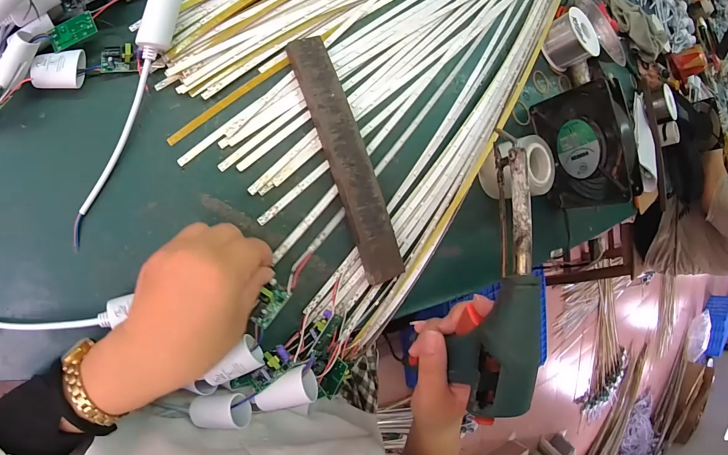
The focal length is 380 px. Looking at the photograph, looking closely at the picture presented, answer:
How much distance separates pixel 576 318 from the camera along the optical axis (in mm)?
1620

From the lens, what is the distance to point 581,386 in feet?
5.605

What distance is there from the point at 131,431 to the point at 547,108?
49.6 cm

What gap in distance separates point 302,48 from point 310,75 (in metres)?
0.025

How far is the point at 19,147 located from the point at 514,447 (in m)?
1.918

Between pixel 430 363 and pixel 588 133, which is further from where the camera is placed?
pixel 588 133

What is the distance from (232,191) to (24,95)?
202mm

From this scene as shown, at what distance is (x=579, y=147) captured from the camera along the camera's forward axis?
1.156 feet

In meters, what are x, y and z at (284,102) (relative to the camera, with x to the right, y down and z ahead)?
(-0.062, -0.101, 0.290)

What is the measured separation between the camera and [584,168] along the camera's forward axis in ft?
1.152

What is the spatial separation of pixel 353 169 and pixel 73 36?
249 mm

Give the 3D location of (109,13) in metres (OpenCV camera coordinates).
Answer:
(-0.202, -0.181, 0.225)

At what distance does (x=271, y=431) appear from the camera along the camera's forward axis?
10.92 inches

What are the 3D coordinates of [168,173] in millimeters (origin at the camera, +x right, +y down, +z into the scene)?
(-145, -40, 254)

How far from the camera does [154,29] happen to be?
219mm

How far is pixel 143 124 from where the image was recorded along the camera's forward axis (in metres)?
0.246

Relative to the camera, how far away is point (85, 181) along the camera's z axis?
0.226 m

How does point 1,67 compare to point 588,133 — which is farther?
point 588,133

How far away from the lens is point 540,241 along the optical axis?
0.441 metres

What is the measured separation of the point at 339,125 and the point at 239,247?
12.9 centimetres
